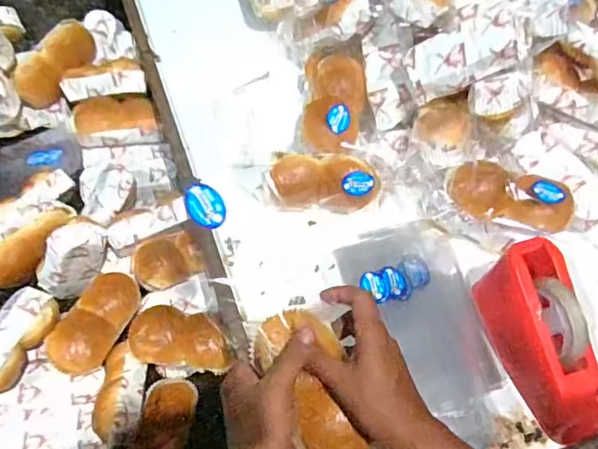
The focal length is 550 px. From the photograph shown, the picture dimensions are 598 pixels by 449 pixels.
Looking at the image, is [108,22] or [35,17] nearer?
[108,22]

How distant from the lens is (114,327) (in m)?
0.71

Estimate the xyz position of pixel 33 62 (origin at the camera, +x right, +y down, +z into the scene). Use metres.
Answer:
(-0.402, -0.238, 0.919)

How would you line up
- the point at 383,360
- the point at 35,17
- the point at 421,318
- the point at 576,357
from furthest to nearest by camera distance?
the point at 35,17
the point at 421,318
the point at 576,357
the point at 383,360

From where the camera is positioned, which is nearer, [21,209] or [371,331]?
[371,331]

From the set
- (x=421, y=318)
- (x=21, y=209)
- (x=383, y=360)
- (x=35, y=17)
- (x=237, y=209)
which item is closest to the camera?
(x=383, y=360)

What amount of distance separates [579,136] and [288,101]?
400 millimetres

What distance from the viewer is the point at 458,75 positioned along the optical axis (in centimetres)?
65.7

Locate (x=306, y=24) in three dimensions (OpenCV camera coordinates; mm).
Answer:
(14, -265, 798)

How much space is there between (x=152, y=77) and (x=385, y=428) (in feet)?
2.10

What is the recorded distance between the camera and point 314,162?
684mm

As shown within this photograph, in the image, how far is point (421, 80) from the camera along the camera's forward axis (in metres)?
0.67

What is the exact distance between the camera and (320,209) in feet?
2.33

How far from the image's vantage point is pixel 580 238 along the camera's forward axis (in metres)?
0.67

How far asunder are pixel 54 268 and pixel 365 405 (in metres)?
0.49

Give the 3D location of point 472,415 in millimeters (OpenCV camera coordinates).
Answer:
(192, 210, 570)

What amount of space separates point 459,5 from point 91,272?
58.3cm

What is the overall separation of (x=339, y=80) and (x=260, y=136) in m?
0.13

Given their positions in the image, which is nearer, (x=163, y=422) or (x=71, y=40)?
(x=163, y=422)

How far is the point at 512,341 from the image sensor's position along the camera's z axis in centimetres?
57.9

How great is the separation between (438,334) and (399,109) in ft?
0.96

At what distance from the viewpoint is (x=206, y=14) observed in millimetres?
941

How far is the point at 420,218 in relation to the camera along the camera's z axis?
27.91 inches
